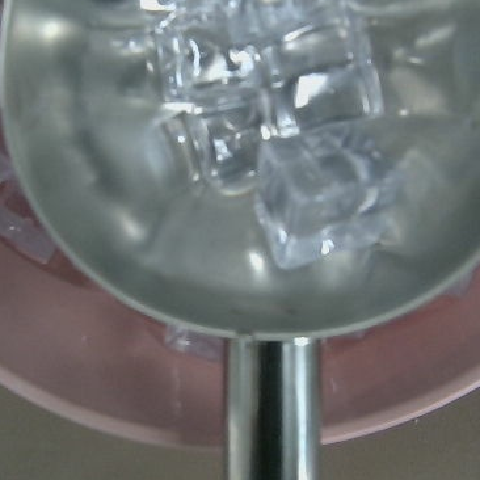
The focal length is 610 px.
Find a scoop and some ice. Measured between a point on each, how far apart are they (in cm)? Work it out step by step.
Scoop: at (173, 245), depth ≈ 11.0 cm
Ice: at (328, 186), depth ≈ 10.7 cm
Difference across the image ≈ 2.9 cm
Depth difference = 11.0 - 10.7 = 0.3 cm
Distance = √(difference across the image² + depth difference²) = √(2.9² + 0.3²) = 2.9 cm
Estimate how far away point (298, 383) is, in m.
0.10
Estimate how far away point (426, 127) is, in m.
0.11
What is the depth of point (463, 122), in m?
0.11
